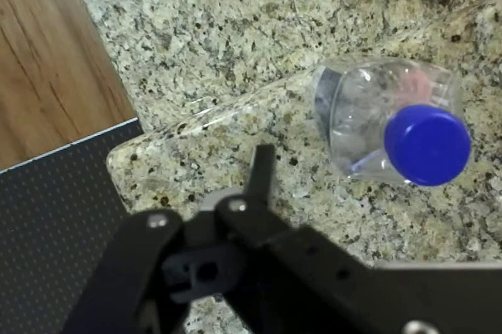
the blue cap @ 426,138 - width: 3.3 cm
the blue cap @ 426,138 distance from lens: 17.3 cm
